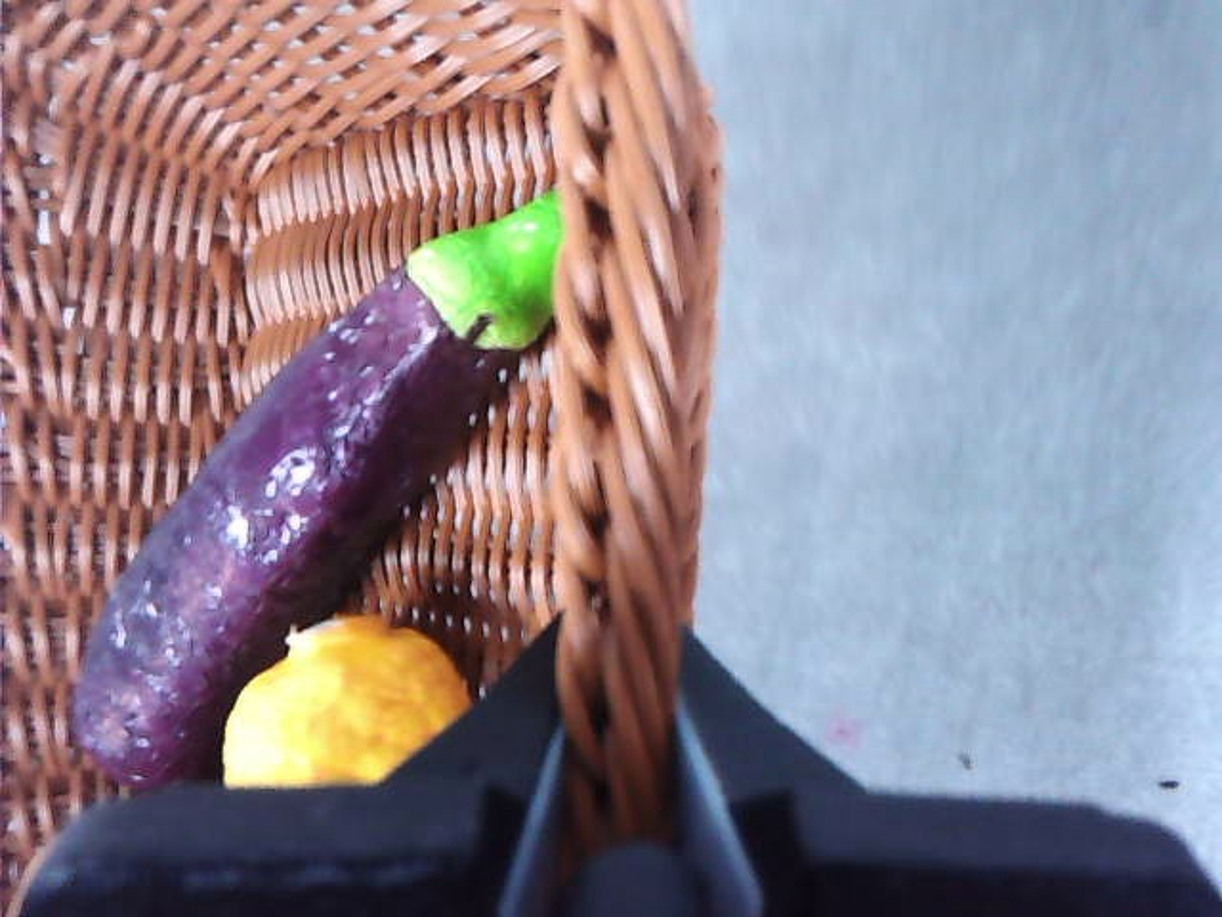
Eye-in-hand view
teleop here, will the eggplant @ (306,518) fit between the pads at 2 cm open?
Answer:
No.
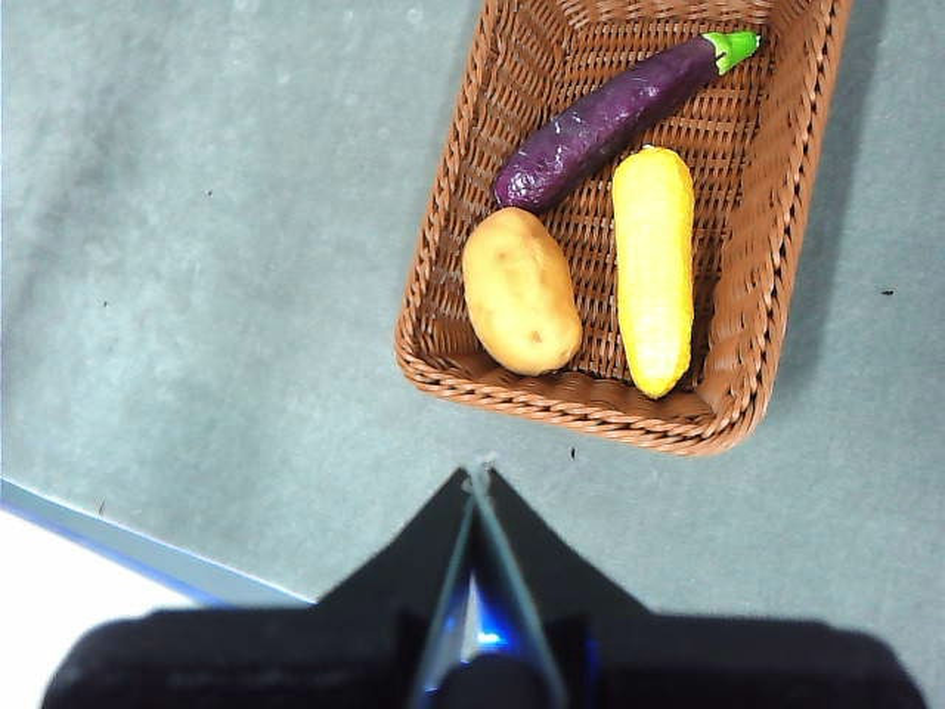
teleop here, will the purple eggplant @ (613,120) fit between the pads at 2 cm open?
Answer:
No.
